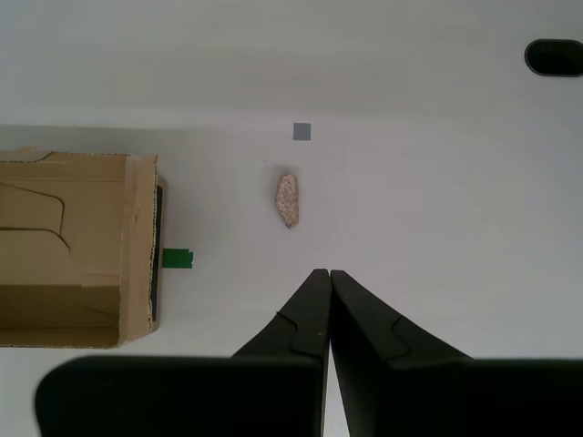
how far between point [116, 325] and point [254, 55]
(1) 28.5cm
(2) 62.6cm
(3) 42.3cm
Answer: 3
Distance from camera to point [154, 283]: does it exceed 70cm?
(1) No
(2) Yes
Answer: 1
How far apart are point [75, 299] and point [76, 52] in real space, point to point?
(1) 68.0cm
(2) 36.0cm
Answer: 2
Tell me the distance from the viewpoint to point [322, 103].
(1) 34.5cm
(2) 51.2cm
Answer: 2
